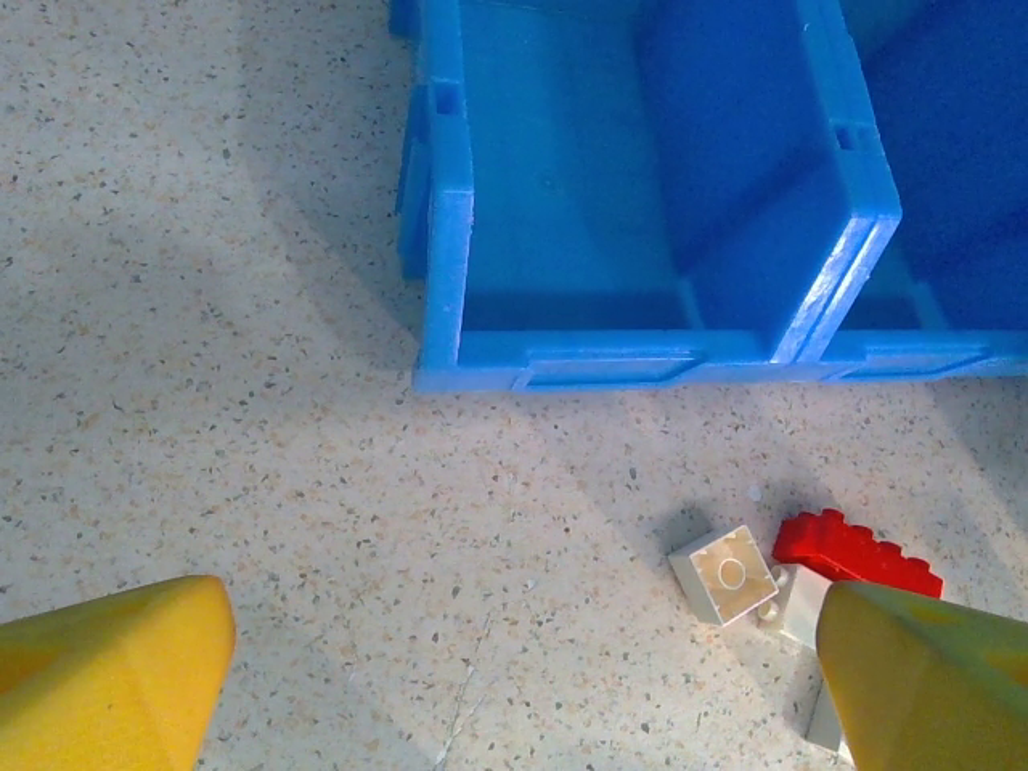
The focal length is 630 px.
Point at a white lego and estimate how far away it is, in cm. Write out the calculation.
Position in the image: (723, 571)
Opposite edges: (704, 536), (742, 614)
Apparent size = √((742 − 704)² + (614 − 536)²) = 87 px
Actual size ≈ 3.5 cm
Distance = focal length × actual size / apparent size = 630 × 3.5 / 87 = 25.3 cm
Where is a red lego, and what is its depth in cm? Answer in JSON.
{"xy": [837, 550], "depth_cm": 26.7}
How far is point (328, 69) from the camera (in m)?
0.304
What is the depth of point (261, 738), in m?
0.222
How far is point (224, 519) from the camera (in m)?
0.238
